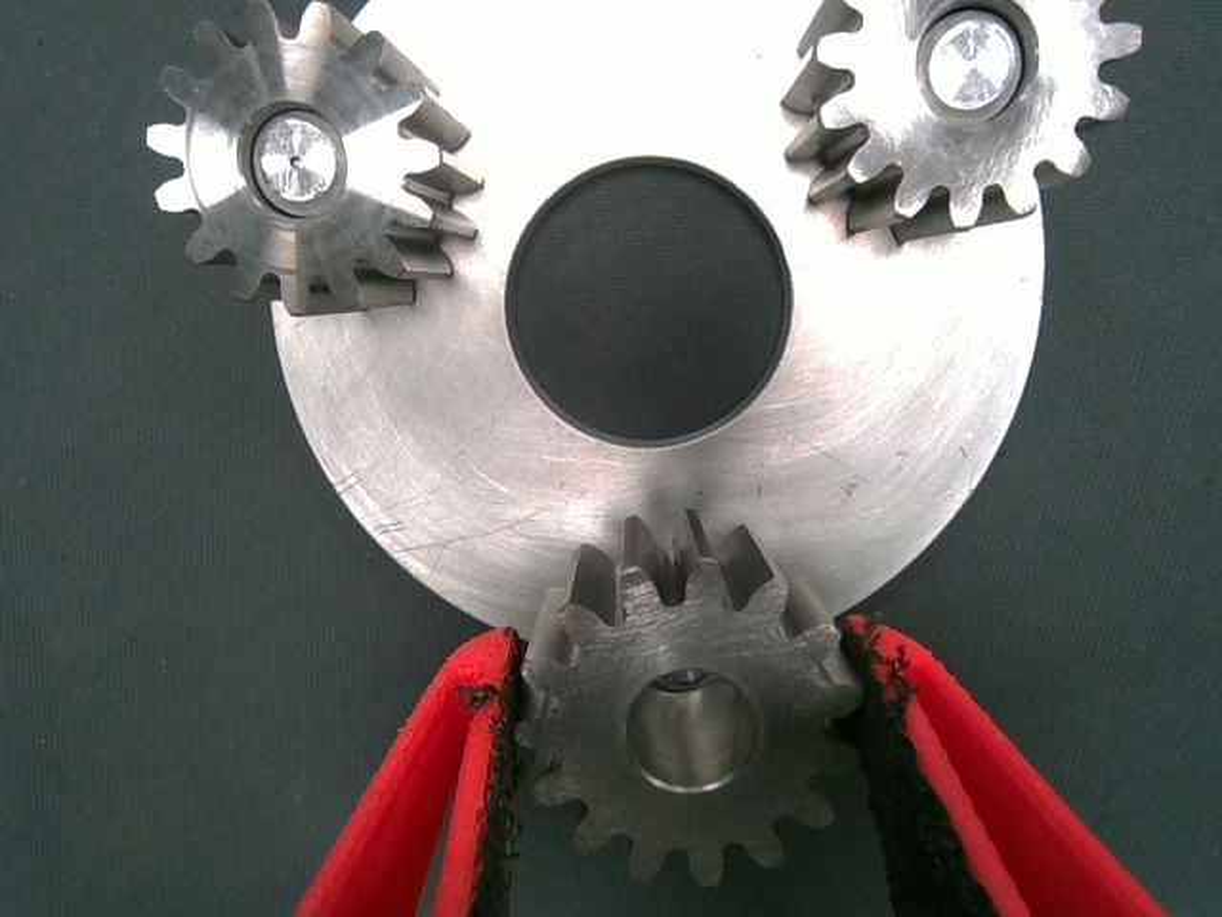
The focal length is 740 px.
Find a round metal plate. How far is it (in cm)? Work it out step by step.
Location: (875, 425)
Edges: (275, 317), (1037, 317)
Apparent span = 1037 - 275 = 762 px
True span ~ 13.6 cm
Depth = focal length * true span / apparent span = 740 * 13.6 / 762 = 13.2 cm
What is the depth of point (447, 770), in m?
0.078
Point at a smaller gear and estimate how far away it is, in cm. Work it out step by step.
Location: (745, 677)
Edges: (528, 682), (849, 712)
Apparent span = sqrt((849 - 528)**2 + (712 - 682)**2) = 322 px
True span ~ 3.7 cm
Depth = focal length * true span / apparent span = 740 * 3.7 / 322 = 8.5 cm
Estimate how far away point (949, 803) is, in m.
0.066
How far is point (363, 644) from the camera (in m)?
0.153
